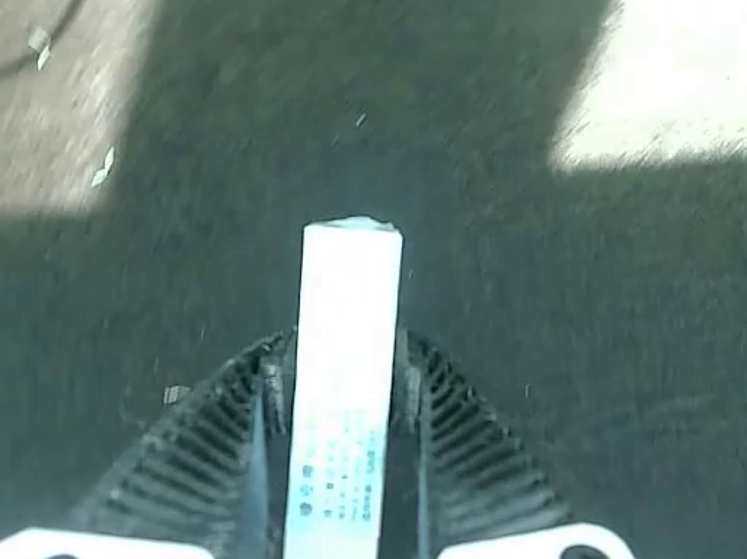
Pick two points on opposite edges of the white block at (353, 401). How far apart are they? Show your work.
Physical size ≈ 1.8 cm
Edges: (294, 398), (390, 404)
Size in the image = √((390 − 294)² + (404 − 398)²) = 96 px
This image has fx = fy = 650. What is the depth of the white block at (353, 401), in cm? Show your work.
Depth = focal length × physical size / size in the image = 650 × 1.8 / 96 = 12.2 cm
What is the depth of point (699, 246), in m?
0.20
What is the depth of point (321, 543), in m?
0.13
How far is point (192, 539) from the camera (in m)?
0.08
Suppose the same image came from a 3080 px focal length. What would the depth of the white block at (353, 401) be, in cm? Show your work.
Depth = focal length × physical size / size in the image = 3080 × 1.8 / 96 = 57.8 cm
